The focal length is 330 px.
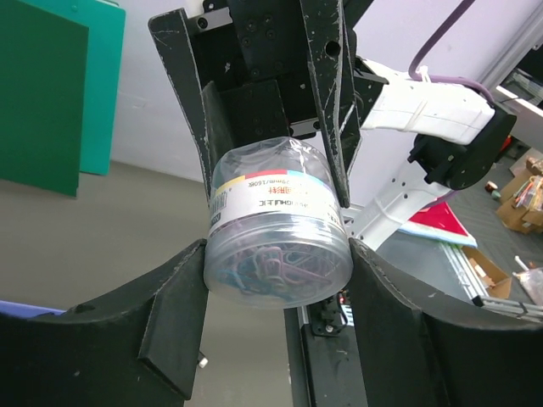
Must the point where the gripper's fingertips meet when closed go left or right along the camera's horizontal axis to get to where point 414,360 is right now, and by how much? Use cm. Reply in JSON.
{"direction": "right", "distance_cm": 2.9}

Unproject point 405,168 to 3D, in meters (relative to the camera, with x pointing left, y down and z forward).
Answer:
(-0.199, -0.055, 0.509)

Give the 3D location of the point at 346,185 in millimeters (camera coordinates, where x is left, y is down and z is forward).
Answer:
(-34, -9, 158)

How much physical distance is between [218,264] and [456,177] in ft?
1.41

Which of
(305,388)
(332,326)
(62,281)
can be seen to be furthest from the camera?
(332,326)

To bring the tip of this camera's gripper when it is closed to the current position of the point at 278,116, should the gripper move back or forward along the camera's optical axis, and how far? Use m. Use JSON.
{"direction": "forward", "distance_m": 0.065}

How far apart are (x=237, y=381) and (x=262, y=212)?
1.570 feet

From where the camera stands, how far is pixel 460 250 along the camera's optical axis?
1.03 metres

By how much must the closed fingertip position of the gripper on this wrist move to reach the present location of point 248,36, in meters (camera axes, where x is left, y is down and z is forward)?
(0.017, -0.115, 0.039)

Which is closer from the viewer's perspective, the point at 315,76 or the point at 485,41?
the point at 315,76

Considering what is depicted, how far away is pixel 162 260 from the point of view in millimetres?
604

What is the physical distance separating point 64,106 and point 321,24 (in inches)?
19.51

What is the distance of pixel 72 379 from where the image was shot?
0.185ft

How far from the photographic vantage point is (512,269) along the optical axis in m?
2.62

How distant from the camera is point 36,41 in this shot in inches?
17.74

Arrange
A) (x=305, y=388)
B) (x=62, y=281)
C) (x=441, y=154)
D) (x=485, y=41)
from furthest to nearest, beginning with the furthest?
1. (x=485, y=41)
2. (x=305, y=388)
3. (x=62, y=281)
4. (x=441, y=154)

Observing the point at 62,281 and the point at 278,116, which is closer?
the point at 278,116

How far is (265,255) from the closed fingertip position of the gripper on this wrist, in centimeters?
3.2

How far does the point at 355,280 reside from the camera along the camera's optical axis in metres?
0.13

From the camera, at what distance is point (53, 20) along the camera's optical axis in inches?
17.16

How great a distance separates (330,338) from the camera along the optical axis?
24.52 inches

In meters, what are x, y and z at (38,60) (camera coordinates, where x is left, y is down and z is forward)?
(0.337, -0.204, 0.465)

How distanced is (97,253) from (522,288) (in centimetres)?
294.6

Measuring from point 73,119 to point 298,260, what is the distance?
543mm

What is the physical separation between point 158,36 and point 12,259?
501mm

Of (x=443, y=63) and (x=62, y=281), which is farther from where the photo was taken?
(x=443, y=63)

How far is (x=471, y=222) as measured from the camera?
2925 millimetres
